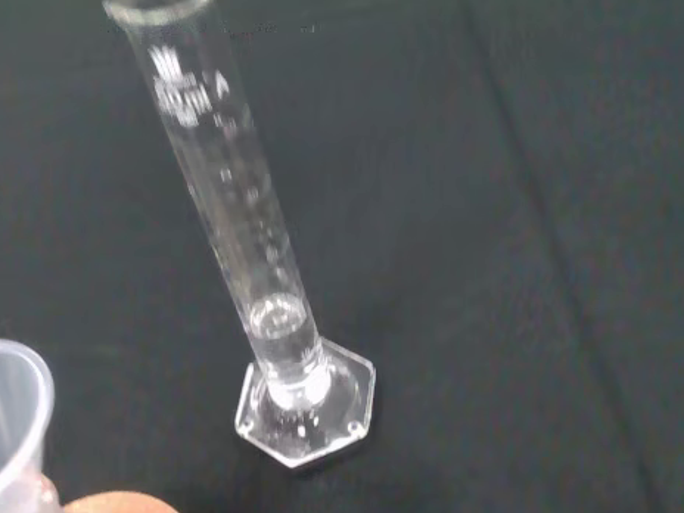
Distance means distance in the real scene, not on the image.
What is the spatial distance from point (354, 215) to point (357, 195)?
0.015 metres

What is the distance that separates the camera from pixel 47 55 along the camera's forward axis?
0.615 meters

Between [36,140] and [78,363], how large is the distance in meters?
0.190

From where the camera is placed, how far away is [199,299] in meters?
0.430

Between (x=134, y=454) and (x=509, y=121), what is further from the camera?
(x=509, y=121)

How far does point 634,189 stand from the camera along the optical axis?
434 millimetres

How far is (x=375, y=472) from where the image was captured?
351 millimetres

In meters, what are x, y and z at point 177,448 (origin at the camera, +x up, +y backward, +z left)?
(-0.080, -0.373, 0.068)

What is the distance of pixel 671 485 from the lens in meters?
0.329

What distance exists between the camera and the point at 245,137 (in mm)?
271

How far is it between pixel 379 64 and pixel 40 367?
35.1cm

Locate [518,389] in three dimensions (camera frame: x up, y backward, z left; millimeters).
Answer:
(-54, -367, -71)

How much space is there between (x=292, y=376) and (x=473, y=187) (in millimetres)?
156

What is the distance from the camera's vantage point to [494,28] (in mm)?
548

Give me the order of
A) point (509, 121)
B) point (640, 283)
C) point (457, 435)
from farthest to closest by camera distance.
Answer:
point (509, 121)
point (640, 283)
point (457, 435)

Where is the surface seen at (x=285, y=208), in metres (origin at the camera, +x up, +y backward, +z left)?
(0.025, -0.466, 0.029)

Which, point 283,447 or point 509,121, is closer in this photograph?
point 283,447

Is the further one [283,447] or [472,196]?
[472,196]

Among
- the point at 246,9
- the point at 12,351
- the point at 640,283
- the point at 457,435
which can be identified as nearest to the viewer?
the point at 12,351

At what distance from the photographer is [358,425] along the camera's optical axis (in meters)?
0.363

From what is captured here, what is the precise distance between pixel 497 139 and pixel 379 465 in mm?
200

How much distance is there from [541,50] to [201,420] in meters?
0.293

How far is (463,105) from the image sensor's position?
50.1 centimetres
